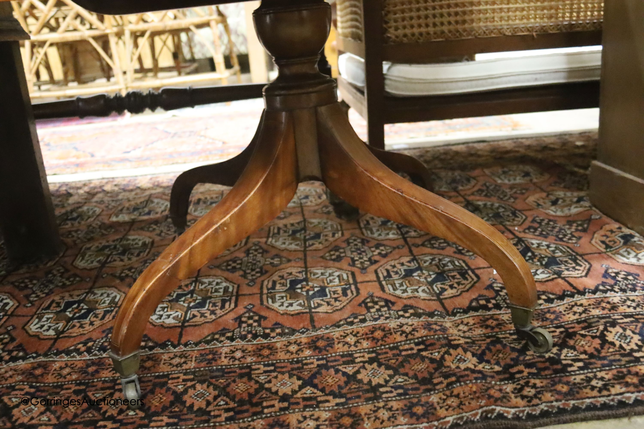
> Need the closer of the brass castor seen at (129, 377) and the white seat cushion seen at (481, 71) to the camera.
It's the brass castor.
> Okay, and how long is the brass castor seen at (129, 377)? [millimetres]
It comes to about 78 millimetres.
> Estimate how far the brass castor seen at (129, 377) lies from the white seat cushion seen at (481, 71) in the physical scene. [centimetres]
My estimate is 105.8 centimetres.
